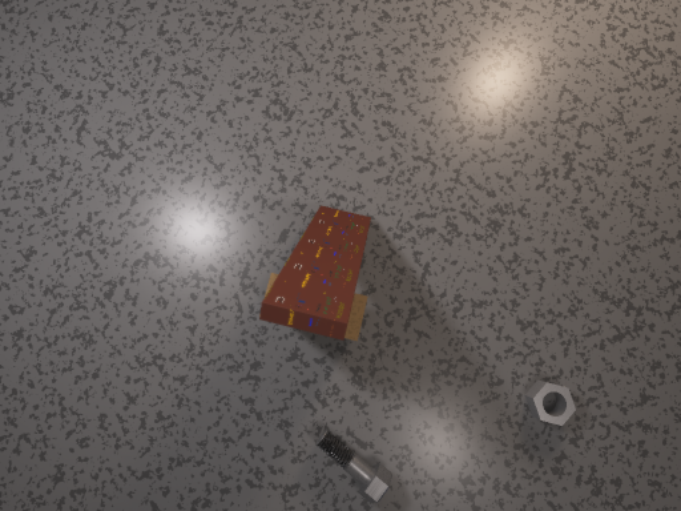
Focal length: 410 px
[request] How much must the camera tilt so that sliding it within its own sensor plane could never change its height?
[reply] Roughly 10°
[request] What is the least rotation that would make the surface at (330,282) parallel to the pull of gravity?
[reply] Roughly 35°
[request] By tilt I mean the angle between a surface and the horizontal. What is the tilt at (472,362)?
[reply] Roughly 0°
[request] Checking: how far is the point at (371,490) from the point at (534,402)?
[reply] Roughly 18.7 cm
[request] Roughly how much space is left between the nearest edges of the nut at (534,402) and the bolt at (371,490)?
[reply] Roughly 16.1 cm
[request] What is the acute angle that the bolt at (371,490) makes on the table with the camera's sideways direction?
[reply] Roughly 38°
